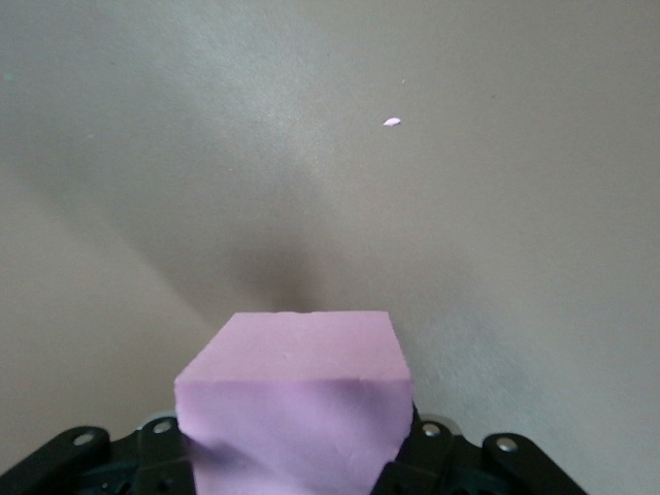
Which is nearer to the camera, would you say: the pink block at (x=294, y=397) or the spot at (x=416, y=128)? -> The pink block at (x=294, y=397).
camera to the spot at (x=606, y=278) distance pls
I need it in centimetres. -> Around 23.3 centimetres.
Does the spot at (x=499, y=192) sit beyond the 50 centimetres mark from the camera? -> No.
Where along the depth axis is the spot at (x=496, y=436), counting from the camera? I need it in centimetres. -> Around 11.0 centimetres.
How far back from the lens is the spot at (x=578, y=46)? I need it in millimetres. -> Around 215 millimetres.
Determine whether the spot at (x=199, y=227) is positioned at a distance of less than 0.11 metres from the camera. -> No.
